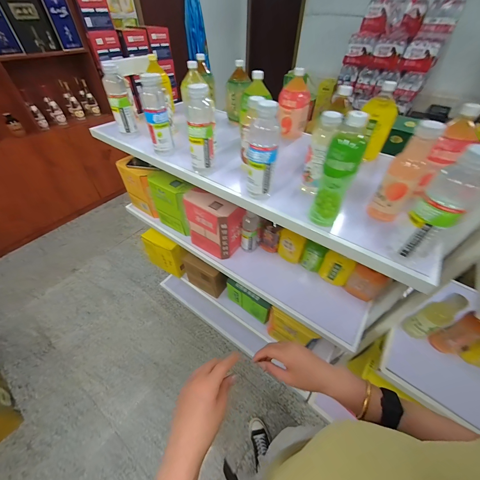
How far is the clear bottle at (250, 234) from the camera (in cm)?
87.3
